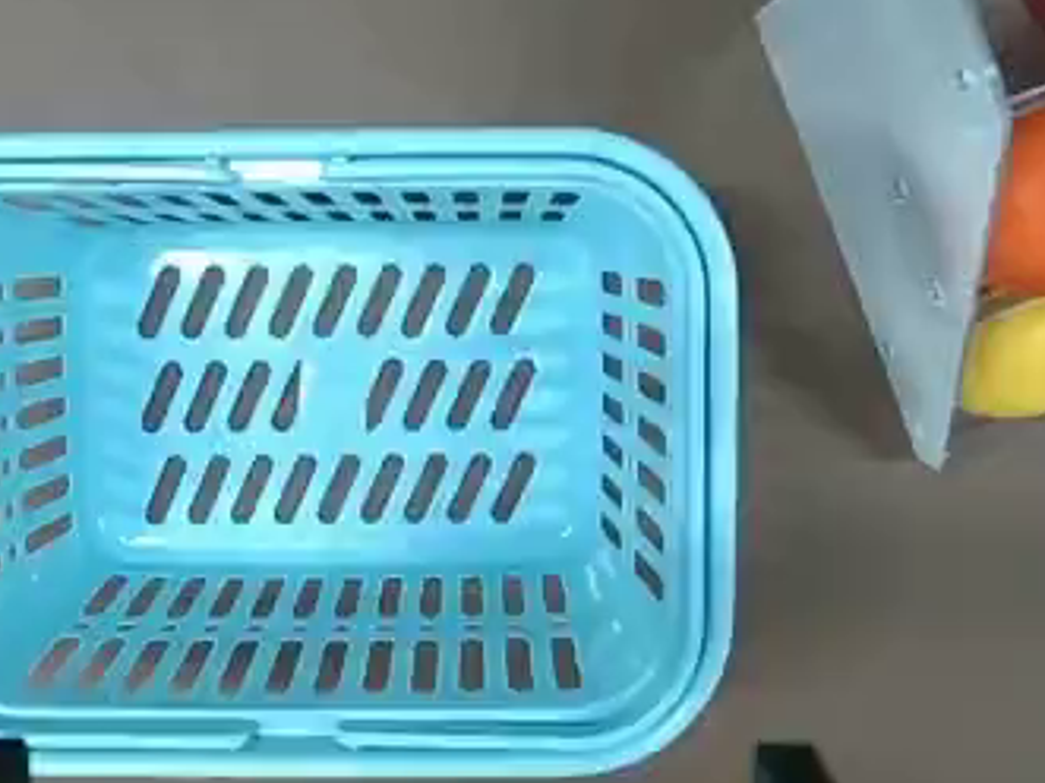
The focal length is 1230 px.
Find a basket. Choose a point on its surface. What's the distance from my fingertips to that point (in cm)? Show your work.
Where the fingertips would meet: pixel (398, 762), depth ≈ 15.6 cm
Basket: pixel (263, 449), depth ≈ 61.4 cm
Forward = object depth - fingertip depth = 61.4 - 15.6 = 45.8 cm
Right of the fingertips ≈ -9.2 cm
Down from the fingertips ≈ -0.8 cm
Total distance = √(forward² + right² + down²) = √(45.8² + (-9.2)² + (-0.8)²) = 46.7 cm
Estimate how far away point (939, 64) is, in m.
0.41
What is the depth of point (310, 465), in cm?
61.5
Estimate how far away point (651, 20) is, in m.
0.59
